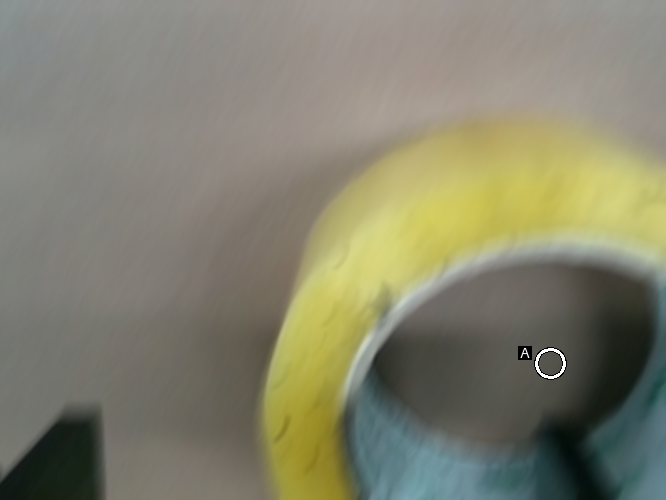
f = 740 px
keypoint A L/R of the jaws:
Right
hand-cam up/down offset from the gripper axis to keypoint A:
Up: 0.013 m
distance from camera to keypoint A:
0.189 m
